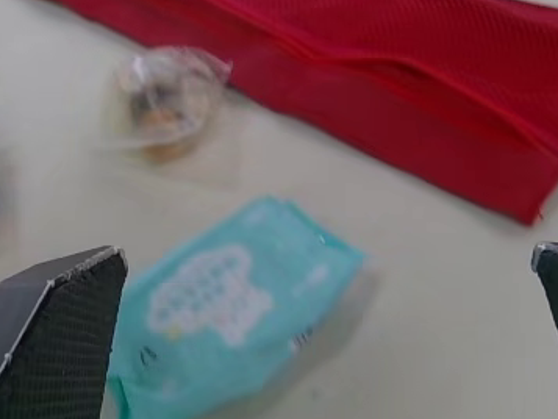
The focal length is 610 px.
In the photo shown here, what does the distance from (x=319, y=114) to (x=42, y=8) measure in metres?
0.221

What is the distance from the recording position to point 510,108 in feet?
0.968

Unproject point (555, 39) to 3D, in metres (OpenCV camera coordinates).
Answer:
(0.154, -0.094, 0.342)

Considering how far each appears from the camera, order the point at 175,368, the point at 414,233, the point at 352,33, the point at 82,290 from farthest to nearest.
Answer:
the point at 352,33, the point at 414,233, the point at 175,368, the point at 82,290

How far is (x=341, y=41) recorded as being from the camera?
34.2 centimetres

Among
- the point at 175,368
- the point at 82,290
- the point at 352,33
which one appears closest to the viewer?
the point at 82,290

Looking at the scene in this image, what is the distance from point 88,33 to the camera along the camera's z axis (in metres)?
0.378

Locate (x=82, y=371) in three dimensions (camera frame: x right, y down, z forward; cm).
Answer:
(-2.7, 2.2, 8.0)

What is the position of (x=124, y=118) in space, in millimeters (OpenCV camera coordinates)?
(-78, -46, 306)

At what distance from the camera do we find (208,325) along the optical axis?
0.192m

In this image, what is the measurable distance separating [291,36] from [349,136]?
3.24 inches

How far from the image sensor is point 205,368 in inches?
7.34

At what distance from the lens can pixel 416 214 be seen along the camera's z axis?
25.4 cm

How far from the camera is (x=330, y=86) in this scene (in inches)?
12.33

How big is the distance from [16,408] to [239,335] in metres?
0.133

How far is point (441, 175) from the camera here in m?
0.270

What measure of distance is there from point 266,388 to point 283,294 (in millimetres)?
32

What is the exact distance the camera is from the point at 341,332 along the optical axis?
0.209 metres

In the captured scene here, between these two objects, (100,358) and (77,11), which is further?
(77,11)

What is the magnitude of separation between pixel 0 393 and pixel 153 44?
0.325 meters

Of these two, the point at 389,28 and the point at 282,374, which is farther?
the point at 389,28

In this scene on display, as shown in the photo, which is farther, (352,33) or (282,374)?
(352,33)

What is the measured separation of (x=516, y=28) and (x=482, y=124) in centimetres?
9.9
